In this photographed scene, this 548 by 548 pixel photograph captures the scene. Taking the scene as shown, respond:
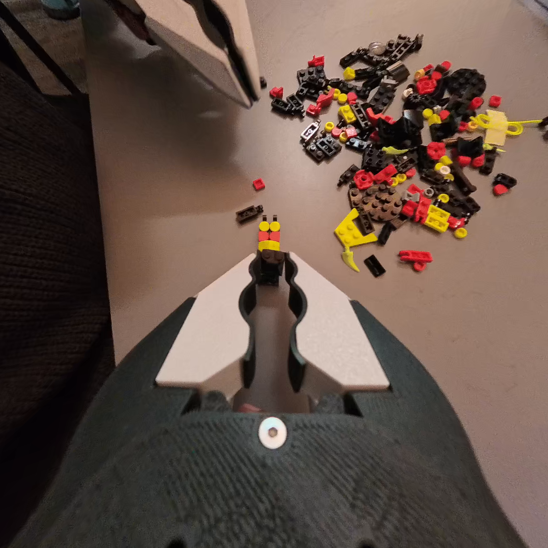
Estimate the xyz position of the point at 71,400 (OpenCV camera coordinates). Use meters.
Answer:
(-0.139, 0.087, 0.158)

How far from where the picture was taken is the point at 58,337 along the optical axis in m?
0.144

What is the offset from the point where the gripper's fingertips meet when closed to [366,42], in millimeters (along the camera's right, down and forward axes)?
(89, -207, 67)

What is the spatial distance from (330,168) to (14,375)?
0.822ft

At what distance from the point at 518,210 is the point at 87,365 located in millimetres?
350

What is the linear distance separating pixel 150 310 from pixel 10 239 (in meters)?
0.084

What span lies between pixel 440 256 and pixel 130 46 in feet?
1.120

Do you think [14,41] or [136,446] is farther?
[14,41]

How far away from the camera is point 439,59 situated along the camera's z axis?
0.214 meters

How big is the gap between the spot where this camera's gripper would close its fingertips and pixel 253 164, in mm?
92

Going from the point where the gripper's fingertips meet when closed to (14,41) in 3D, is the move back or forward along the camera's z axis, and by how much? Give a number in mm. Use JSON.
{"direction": "forward", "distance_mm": 951}

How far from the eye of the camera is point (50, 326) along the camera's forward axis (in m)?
0.142

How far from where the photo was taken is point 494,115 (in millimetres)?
198

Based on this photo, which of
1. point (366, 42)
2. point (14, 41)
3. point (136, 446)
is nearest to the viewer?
point (136, 446)

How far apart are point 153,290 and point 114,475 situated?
149mm

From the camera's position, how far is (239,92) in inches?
5.66

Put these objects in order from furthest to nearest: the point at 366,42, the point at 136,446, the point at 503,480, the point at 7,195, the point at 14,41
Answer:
the point at 14,41
the point at 366,42
the point at 503,480
the point at 7,195
the point at 136,446

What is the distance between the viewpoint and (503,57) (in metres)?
0.213

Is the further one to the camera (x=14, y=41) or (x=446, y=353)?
(x=14, y=41)

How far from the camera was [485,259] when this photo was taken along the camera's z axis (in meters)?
0.177

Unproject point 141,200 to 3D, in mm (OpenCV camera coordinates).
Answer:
(-110, -61, 191)

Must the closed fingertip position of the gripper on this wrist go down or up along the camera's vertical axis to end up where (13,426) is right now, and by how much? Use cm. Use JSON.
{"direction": "down", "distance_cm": 9.8}

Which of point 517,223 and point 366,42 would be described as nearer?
point 517,223

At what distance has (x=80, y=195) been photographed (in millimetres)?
168

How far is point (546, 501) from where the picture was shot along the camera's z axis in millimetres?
145

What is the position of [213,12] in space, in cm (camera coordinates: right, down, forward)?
(-3.4, -14.9, 13.0)

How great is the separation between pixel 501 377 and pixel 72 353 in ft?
0.947
